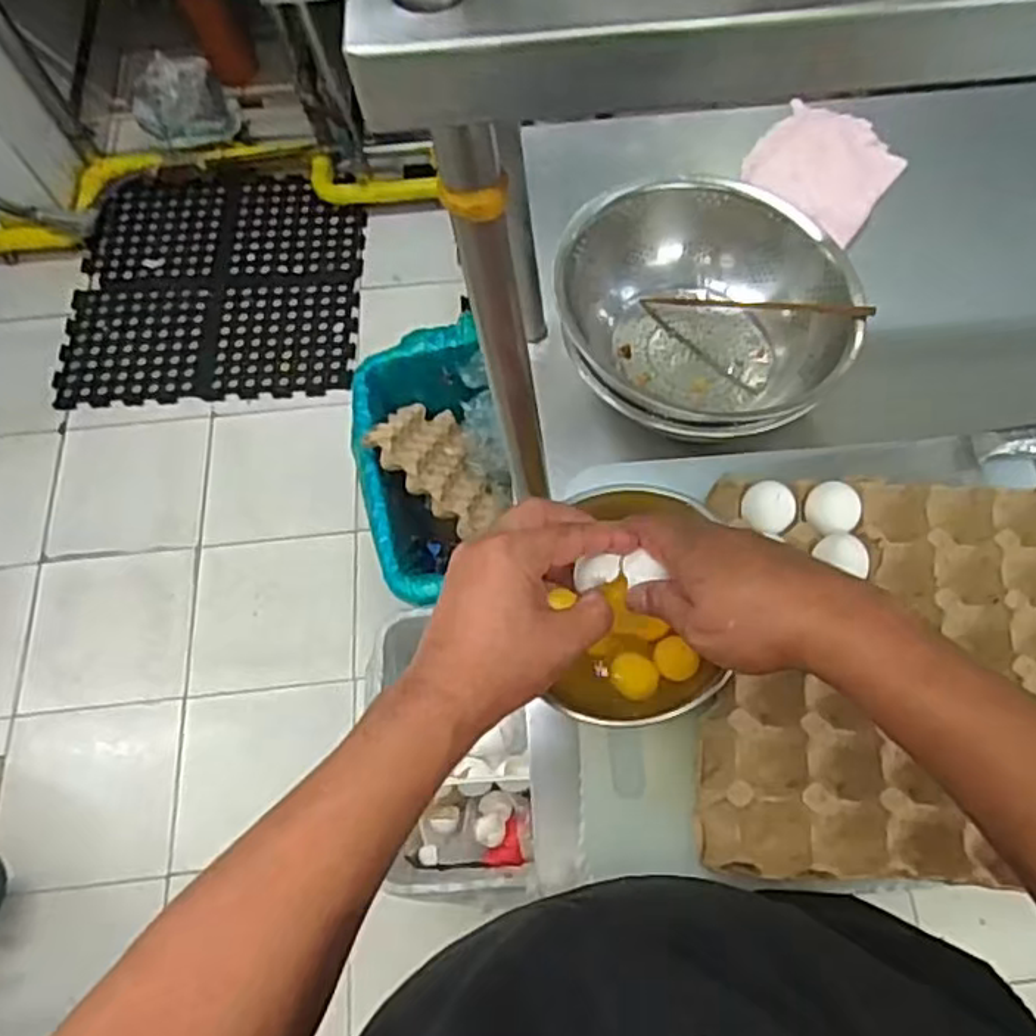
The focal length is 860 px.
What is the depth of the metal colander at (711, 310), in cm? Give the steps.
Endpoints: (555, 308), (874, 308)
True span ≈ 26.3 cm
Span in the image = 874 − 555 = 319 px
Distance from the camera = focal length × true span / span in the image = 860 × 26.3 / 319 = 70.9 cm
